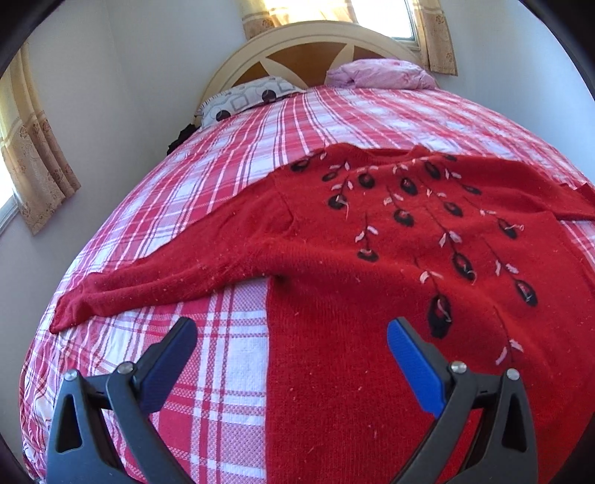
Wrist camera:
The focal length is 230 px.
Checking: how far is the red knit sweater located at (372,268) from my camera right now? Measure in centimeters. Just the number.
15.5
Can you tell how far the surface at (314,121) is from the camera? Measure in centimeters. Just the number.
55.1
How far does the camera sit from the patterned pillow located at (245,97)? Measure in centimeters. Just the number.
101.4
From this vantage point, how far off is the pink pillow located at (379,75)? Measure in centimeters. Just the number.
85.9
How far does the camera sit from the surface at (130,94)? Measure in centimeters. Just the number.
118.6
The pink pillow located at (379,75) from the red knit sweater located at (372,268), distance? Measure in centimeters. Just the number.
125.2
